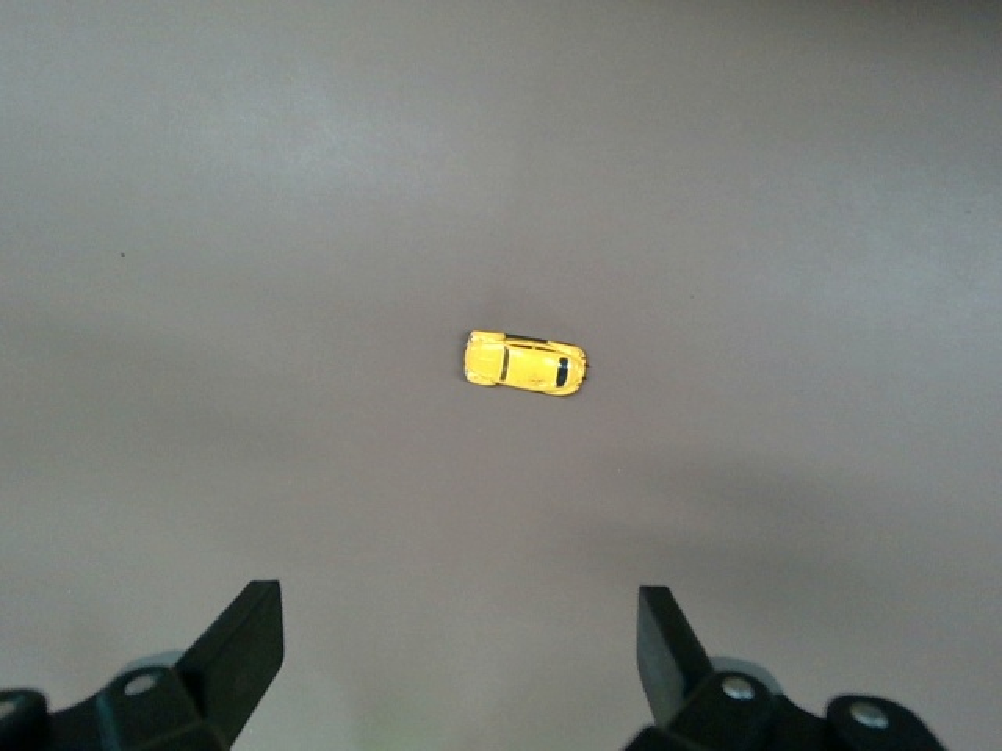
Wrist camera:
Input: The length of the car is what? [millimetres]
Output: Somewhere around 107 millimeters.
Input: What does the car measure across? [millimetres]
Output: Around 43 millimeters across.
